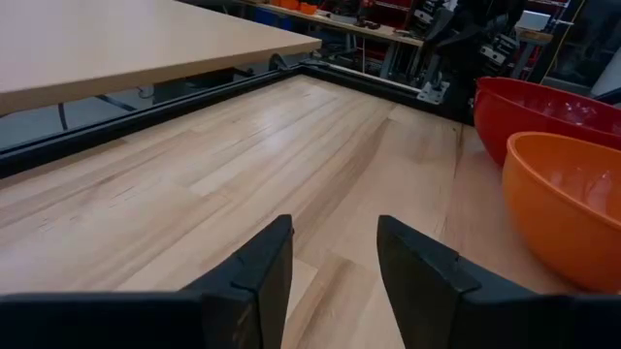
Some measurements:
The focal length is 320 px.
Left/right offset of the red bowl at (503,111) with respect to the end effector? Answer in a sentence. The arm's lateral step to align the jaws with the red bowl is 264 mm right.
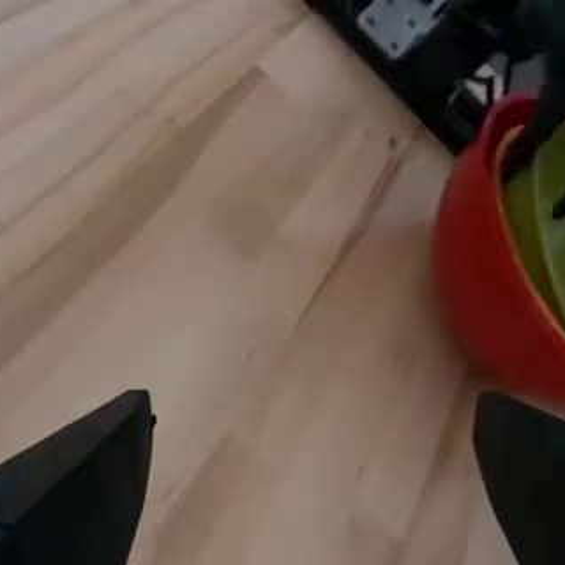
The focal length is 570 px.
Left/right offset of the red bowl at (519,345) with respect to the end effector? Answer in a sentence. The arm's lateral step to align the jaws with the red bowl at (519,345) is 144 mm right.
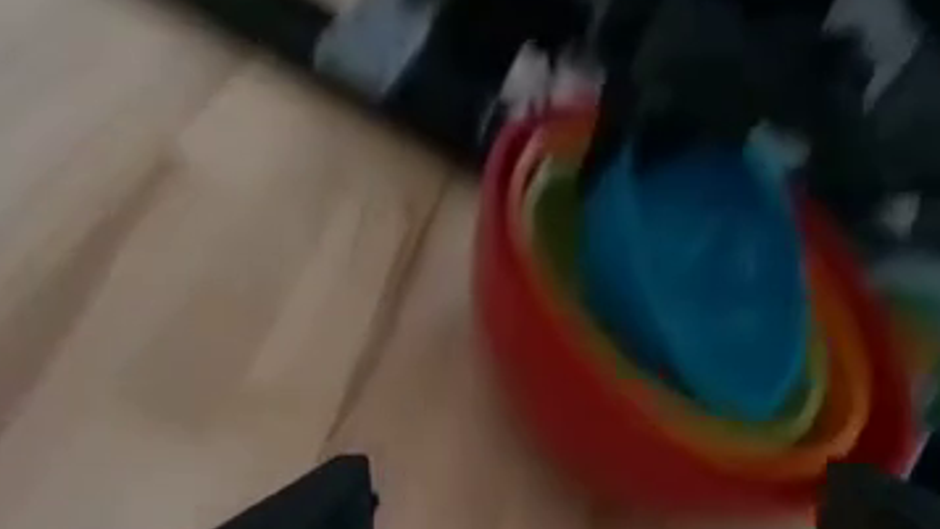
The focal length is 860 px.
Left/right offset of the blue bowl at (699,296) with respect to the end effector? Answer in a sentence. The arm's lateral step to align the jaws with the blue bowl at (699,296) is 62 mm right.
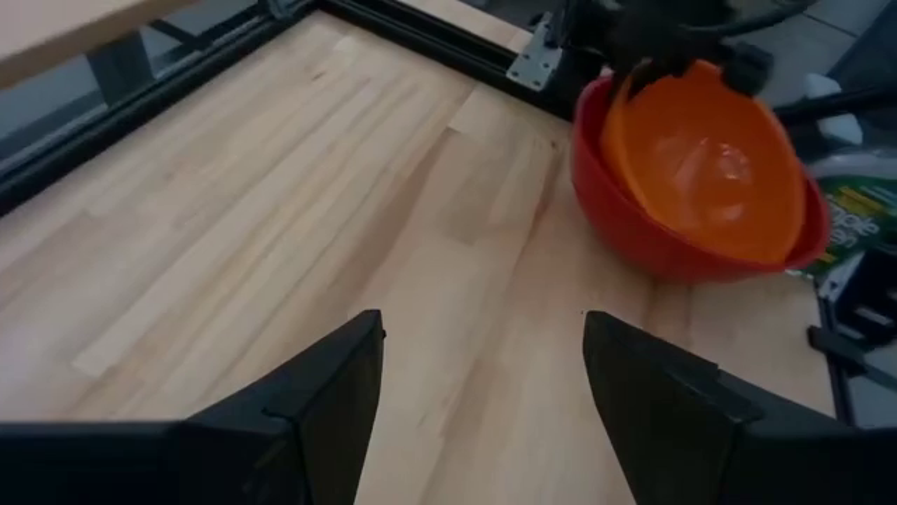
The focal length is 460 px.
Left/right offset of the red bowl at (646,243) with respect to the end effector? Answer in a sentence. The arm's lateral step to align the jaws with the red bowl is 163 mm right.
